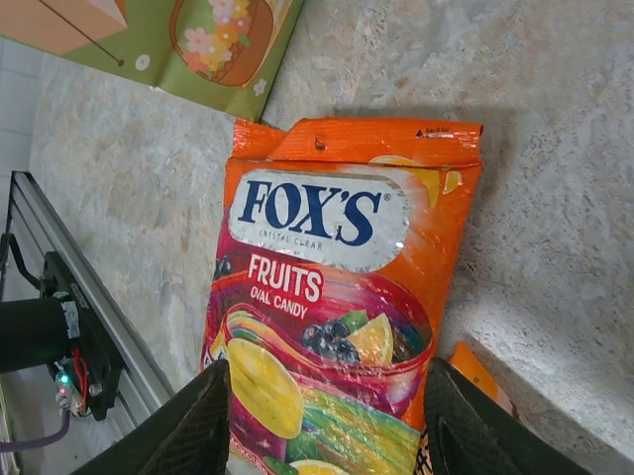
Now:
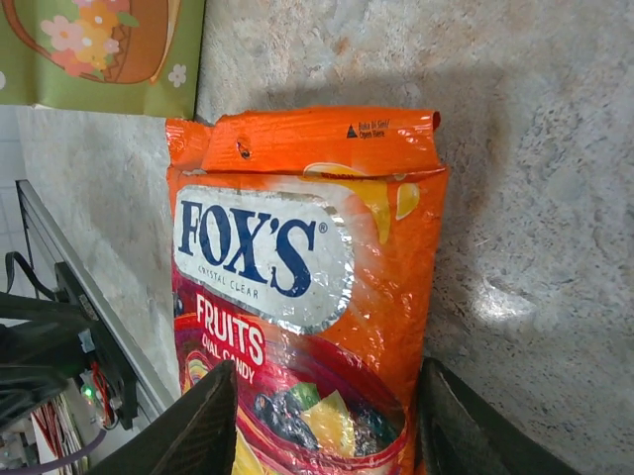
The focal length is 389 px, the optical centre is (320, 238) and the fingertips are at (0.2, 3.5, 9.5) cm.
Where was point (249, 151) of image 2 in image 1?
[324, 145]
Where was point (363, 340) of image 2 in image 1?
[409, 275]
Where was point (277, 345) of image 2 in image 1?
[334, 284]
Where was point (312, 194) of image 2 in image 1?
[379, 175]
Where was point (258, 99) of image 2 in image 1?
[324, 113]
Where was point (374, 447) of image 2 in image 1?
[408, 356]
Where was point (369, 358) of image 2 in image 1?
[412, 287]
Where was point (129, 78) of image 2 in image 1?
[228, 82]
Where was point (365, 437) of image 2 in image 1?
[401, 348]
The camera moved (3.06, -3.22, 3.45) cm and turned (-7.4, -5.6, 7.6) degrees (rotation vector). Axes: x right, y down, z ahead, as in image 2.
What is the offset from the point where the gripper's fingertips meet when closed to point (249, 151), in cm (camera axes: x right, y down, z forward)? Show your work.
In image 1: (324, 145)
Lens distortion: small
Without the rotation = (324, 145) rotated by (7.4, 5.6, -7.6) degrees = (347, 87)
Disparity in x = 347 - 249 = 98 px
Pixels from centre = 347 - 320 = 27 px
Depth = (focal length · move right - pixels from centre · move ahead) / disparity = (389 · 3.06 - 27 · 3.45) / 98 = (1190.34 - 93.15) / 98 = 1097.19 / 98 = 11.2 cm
Right of the camera = (x - centre x) · depth / focal length = (249 - 320) · 11.2 / 389 = -2.0 cm
Down from the camera = (y - centre y) · depth / focal length = (151 - 238) · 11.2 / 389 = -2.5 cm
From the fingertips = (right, down, depth) - fingertips = (-2.0, -2.5, 11.2) - (0.2, 3.5, 9.5) = (-2.2, -6.0, 1.7) cm
Is that point where the fingertips would close? no
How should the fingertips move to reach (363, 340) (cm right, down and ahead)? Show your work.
In image 1: (409, 275)
Lens distortion: small
Without the rotation = (409, 275) rotated by (7.4, 5.6, -7.6) degrees = (451, 210)
Disparity in y = 210 - 340 = -130 px
Pixels from centre = 210 - 238 = -28 px
Depth = (focal length · move down - pixels from centre · move ahead) / disparity = (389 · (-3.22) - (-28) · 3.45) / (-130) = (-1252.58 - (-96.6)) / (-130) = -1155.98 / (-130) = 8.9 cm
Right of the camera = (x - centre x) · depth / focal length = (363 - 320) · 8.9 / 389 = 1.0 cm
Down from the camera = (y - centre y) · depth / focal length = (340 - 238) · 8.9 / 389 = 2.3 cm
From the fingertips = (right, down, depth) - fingertips = (1.0, 2.3, 8.9) - (0.2, 3.5, 9.5) = (0.8, -1.2, -0.6) cm
Is that point where the fingertips would close? maybe
